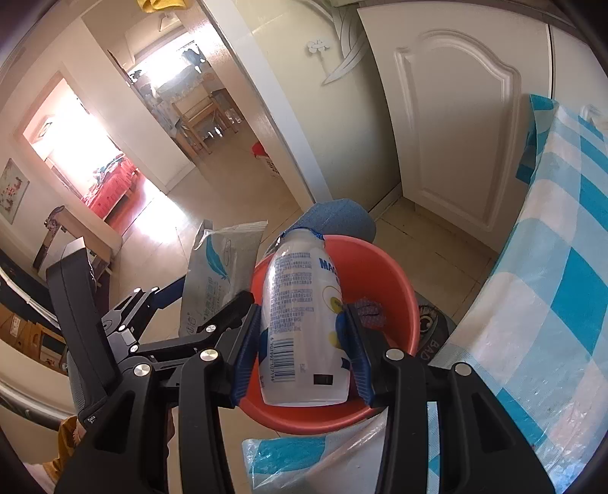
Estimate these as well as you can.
Question: What is the camera-relative position of the bottle, in centimeters, with the axes x right, y down, z forward?
Answer: [0.0, 4.5, 8.3]

